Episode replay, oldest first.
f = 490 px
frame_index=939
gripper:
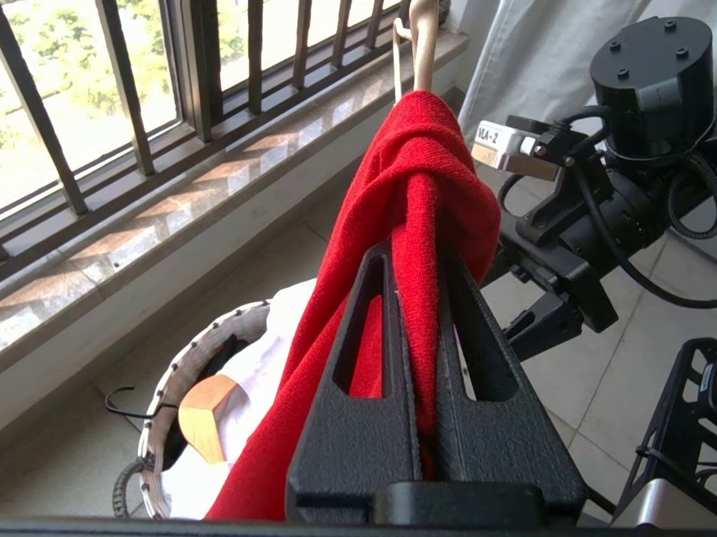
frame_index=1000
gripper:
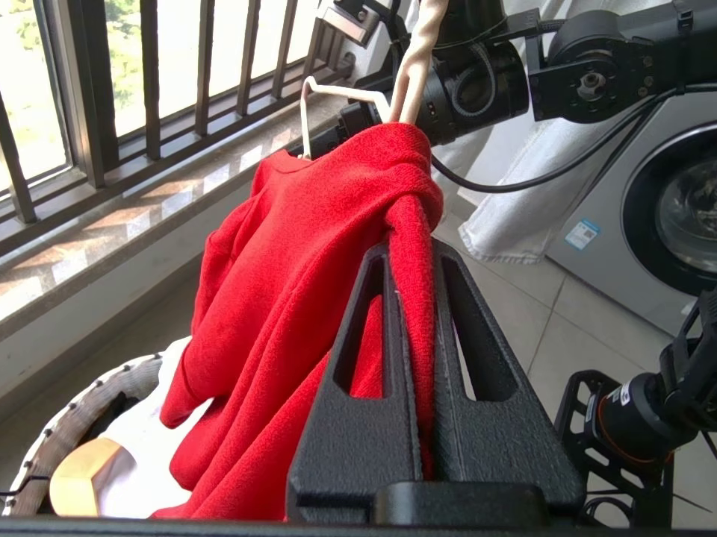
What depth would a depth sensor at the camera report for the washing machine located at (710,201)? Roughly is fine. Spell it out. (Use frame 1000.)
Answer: One hundred forty-two centimetres.
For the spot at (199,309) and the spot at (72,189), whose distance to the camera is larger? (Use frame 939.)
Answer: The spot at (199,309).
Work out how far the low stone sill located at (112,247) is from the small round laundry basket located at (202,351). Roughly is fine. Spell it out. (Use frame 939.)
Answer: Twenty-seven centimetres.
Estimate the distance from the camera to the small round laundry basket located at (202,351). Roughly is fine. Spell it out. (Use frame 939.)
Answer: Seventy-two centimetres.
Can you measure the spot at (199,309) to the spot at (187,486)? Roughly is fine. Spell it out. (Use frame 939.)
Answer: Fifty-four centimetres.
